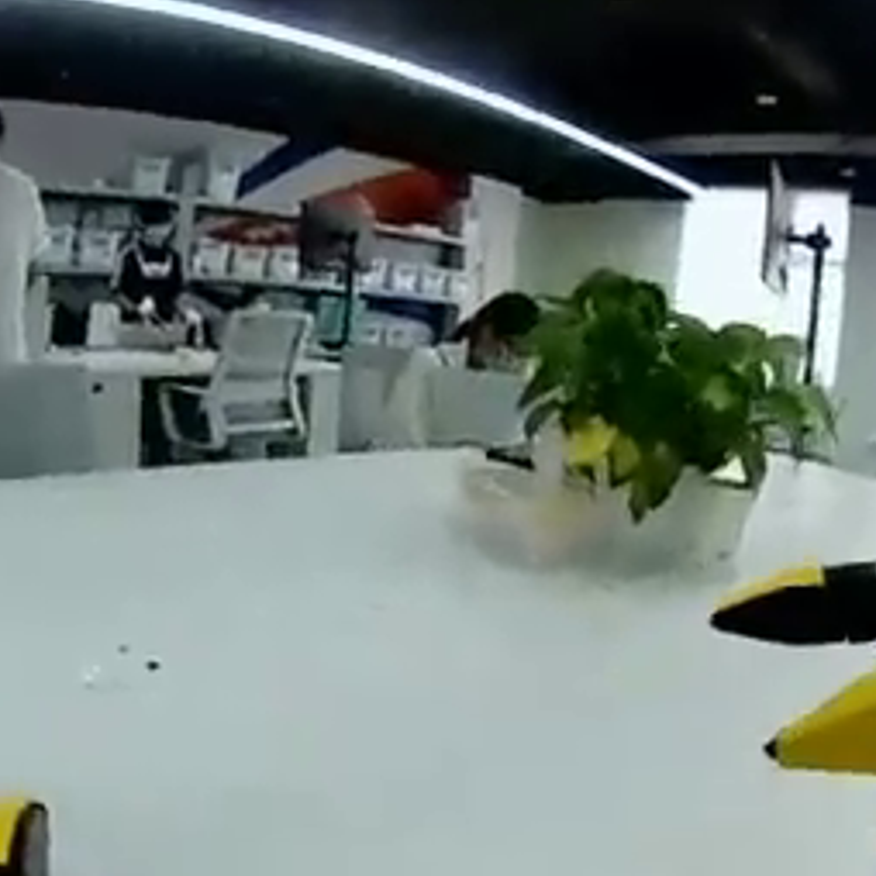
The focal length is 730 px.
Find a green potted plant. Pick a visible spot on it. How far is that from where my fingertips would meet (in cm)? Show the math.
Where the fingertips would meet: at (465, 762), depth ≈ 12.4 cm
Green potted plant: at (660, 408), depth ≈ 76.1 cm
Forward = object depth - fingertip depth = 76.1 - 12.4 = 63.7 cm
Right of the fingertips ≈ 19.5 cm
Down from the fingertips ≈ -12.8 cm
Total distance = √(forward² + right² + down²) = √(63.7² + 19.5² + (-12.8)²) = 67.8 cm
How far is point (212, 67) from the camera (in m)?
4.505
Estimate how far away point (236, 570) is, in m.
0.682
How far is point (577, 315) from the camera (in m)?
0.840
